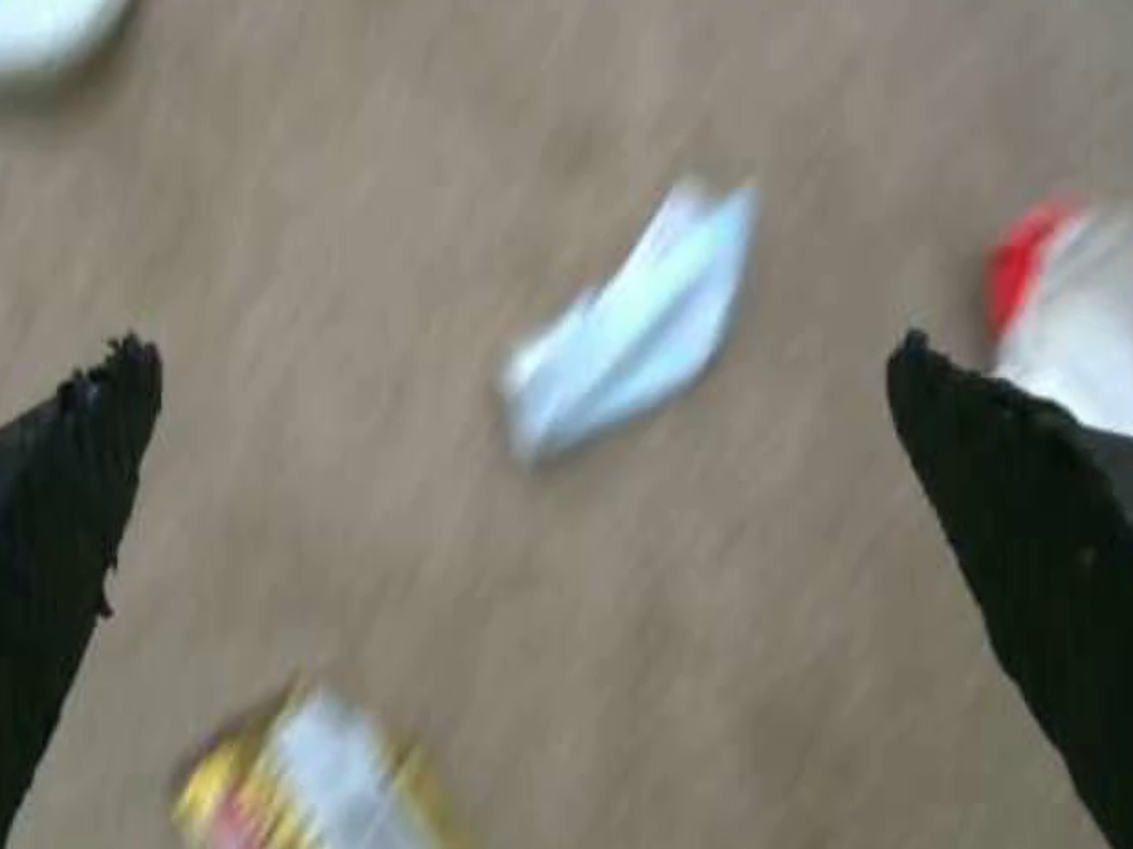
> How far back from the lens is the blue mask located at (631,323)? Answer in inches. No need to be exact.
16 inches
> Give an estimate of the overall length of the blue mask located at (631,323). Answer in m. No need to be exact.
0.18 meters
